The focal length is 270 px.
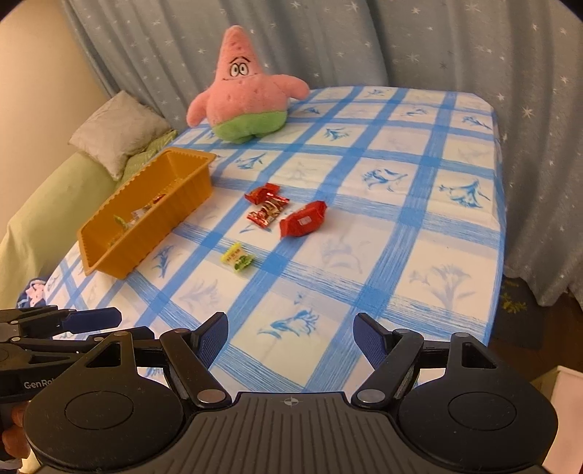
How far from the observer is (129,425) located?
0.041 meters

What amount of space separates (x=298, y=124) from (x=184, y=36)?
2.377ft

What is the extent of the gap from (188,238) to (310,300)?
0.730 ft

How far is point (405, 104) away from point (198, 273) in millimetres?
499

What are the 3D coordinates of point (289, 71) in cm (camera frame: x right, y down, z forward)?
(-0.7, -56.8, 72.2)

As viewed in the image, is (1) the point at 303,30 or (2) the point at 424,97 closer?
(2) the point at 424,97

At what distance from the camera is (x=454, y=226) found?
25.3cm

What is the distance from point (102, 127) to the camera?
1026 mm

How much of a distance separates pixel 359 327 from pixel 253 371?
14.3cm

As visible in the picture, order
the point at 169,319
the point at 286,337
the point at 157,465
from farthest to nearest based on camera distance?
the point at 169,319 → the point at 286,337 → the point at 157,465

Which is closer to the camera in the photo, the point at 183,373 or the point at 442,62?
the point at 183,373

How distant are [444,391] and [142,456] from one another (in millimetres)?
69

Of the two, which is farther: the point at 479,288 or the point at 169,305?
the point at 169,305

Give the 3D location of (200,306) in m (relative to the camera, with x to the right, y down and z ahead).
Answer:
(-0.103, 0.061, 0.295)

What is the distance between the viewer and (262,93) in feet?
1.454

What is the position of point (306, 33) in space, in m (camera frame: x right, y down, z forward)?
(0.045, -0.650, 0.618)

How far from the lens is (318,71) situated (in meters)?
0.718

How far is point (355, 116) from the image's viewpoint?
0.475 m

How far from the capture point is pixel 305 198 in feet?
1.169

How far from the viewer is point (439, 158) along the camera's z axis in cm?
32.6

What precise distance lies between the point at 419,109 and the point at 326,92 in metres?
0.281

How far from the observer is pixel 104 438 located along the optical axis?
35 millimetres

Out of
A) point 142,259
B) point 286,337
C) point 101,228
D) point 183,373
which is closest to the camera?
point 183,373
